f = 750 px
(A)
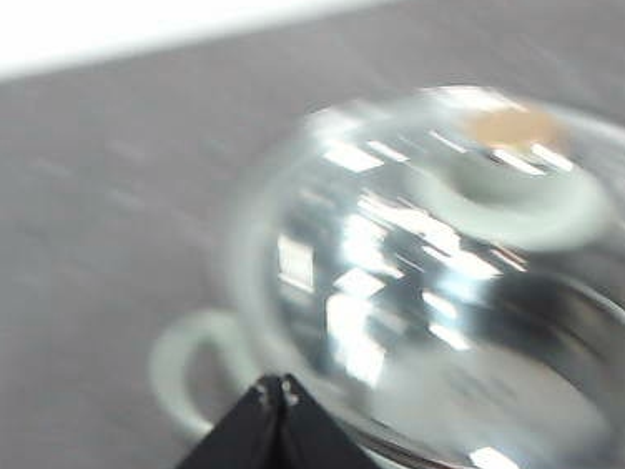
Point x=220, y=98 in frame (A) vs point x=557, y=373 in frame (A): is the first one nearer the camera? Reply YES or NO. NO
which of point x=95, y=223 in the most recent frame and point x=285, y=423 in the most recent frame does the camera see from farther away point x=95, y=223 in the most recent frame
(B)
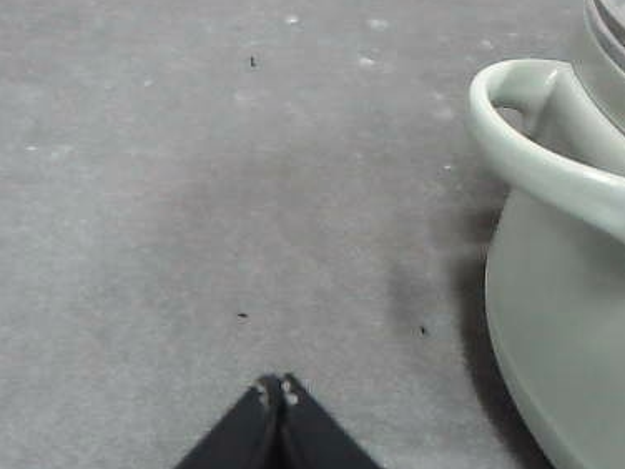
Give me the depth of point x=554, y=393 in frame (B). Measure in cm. 22.8
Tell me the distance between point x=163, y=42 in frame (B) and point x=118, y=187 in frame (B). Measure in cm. 18.0
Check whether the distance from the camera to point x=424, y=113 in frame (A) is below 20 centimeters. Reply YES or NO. NO
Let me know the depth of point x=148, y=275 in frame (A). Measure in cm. 51.9
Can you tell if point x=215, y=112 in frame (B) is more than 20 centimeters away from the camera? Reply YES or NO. YES
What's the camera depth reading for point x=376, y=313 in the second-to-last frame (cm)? 43.4
